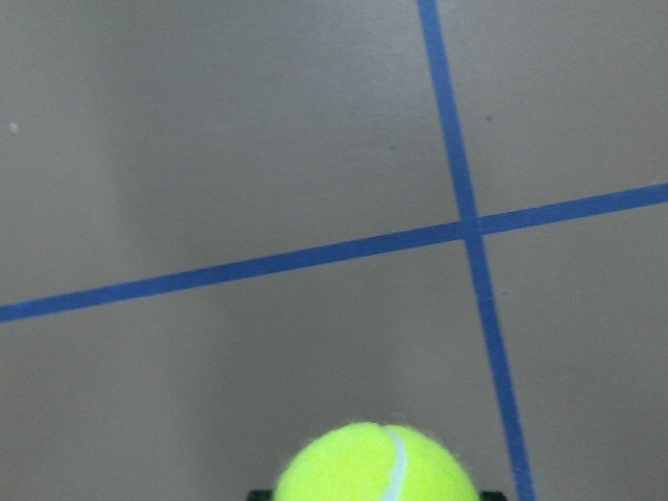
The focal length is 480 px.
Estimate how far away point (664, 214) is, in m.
0.259
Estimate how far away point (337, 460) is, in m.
0.133
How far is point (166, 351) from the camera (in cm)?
28.2
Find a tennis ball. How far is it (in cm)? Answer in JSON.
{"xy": [365, 461], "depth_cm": 13.1}
